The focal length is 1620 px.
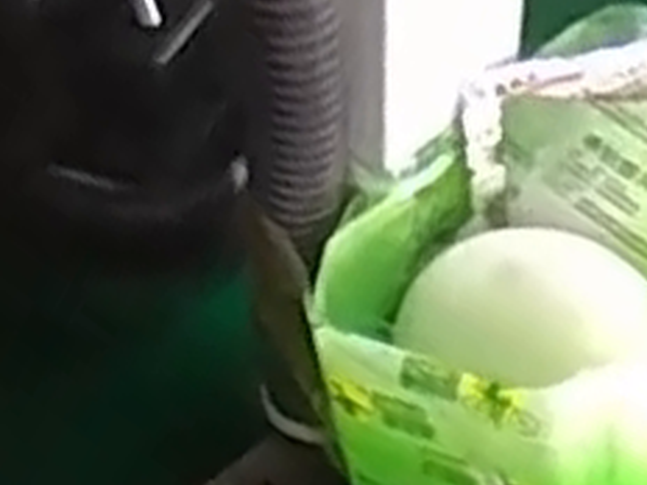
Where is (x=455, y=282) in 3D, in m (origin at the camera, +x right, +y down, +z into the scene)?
(0.027, 0.008, 0.341)

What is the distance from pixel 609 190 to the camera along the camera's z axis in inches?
13.29

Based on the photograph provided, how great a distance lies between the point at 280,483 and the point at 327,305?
9.9 cm

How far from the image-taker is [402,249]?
0.35 metres

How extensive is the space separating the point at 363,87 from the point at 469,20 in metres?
0.03

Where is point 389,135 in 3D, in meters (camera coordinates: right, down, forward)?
(0.013, -0.022, 0.328)

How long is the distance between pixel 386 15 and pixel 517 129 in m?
0.05

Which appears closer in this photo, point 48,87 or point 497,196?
point 497,196

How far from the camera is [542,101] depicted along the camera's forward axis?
338 mm

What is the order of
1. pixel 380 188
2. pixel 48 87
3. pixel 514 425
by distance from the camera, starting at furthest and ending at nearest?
pixel 48 87 > pixel 380 188 > pixel 514 425

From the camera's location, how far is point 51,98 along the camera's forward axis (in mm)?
523

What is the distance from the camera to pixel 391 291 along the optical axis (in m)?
0.35

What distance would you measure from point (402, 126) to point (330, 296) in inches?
1.48

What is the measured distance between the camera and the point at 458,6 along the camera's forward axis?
1.056ft

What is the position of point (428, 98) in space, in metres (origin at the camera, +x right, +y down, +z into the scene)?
(0.021, -0.029, 0.332)

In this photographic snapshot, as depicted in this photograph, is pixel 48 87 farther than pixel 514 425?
Yes

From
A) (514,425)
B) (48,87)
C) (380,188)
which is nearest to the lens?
(514,425)

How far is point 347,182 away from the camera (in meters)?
0.33

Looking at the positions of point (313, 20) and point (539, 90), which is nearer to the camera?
point (313, 20)

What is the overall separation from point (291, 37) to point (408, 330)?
0.08 meters

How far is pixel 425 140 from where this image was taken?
0.34 m

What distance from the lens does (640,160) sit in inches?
13.11

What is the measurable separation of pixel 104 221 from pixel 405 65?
17.4cm
